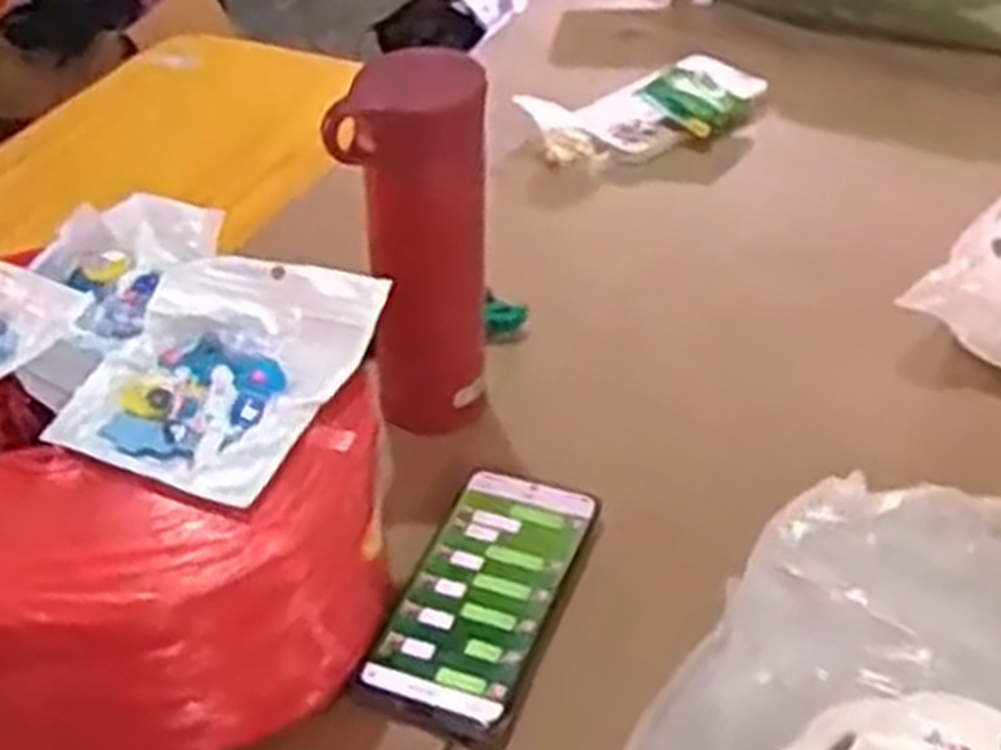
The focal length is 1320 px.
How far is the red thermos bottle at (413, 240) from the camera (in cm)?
71.6
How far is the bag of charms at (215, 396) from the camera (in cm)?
62.7
